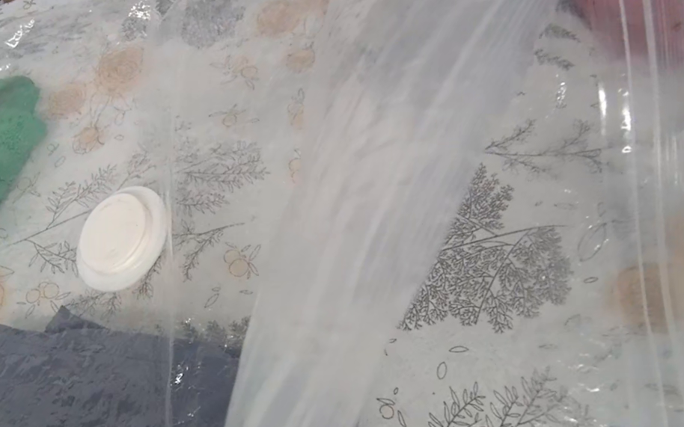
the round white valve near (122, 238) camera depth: 26.3 centimeters
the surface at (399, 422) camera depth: 22.3 centimeters
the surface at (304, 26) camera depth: 34.8 centimeters
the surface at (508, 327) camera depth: 24.9 centimeters
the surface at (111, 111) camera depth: 31.1 centimeters
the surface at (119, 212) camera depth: 27.2 centimeters
